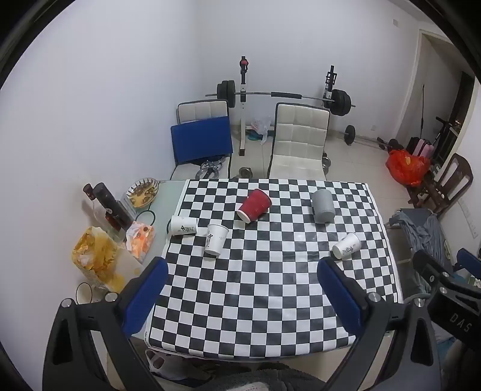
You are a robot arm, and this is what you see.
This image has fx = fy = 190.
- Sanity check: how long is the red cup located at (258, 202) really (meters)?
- 0.127m
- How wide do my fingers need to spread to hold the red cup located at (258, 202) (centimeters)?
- 8.0cm
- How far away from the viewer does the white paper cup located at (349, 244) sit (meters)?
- 0.549m
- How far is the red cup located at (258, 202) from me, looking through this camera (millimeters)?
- 667mm
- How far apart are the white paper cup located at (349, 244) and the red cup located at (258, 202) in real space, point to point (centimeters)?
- 36.5cm
